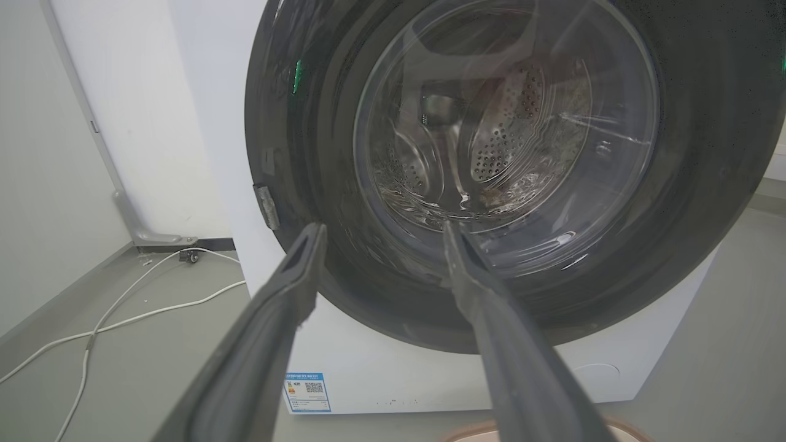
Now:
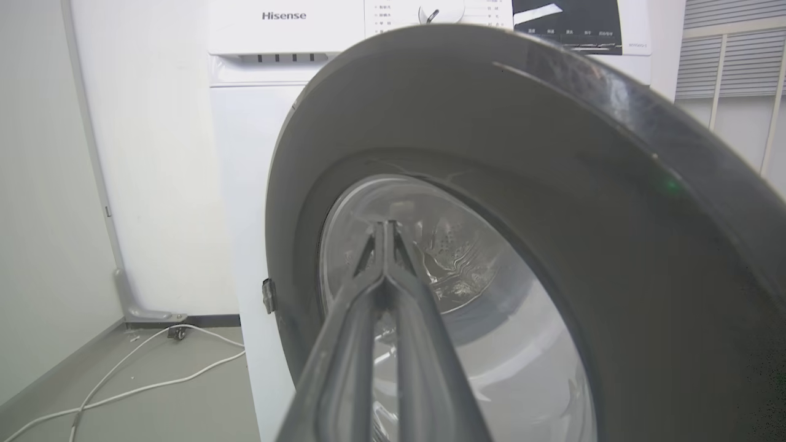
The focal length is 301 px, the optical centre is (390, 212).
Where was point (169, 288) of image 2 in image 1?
[175, 210]
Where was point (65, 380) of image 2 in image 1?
[78, 304]
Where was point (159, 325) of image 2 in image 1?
[170, 249]
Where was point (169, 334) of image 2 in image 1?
[181, 257]
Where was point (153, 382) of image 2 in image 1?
[167, 304]
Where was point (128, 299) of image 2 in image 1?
[133, 222]
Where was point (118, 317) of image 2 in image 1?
[127, 241]
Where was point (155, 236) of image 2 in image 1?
[149, 153]
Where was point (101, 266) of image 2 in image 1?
[97, 187]
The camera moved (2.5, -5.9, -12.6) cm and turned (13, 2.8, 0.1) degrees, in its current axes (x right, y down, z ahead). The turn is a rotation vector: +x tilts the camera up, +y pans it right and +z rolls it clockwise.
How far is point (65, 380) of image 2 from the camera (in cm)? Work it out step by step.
Same point in image 1: (78, 304)
Lens distortion: too large to triangulate
Estimated depth ≈ 82.8 cm
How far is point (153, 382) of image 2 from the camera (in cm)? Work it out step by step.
Same point in image 1: (167, 304)
Lens distortion: too large to triangulate
Estimated depth ≈ 84.1 cm
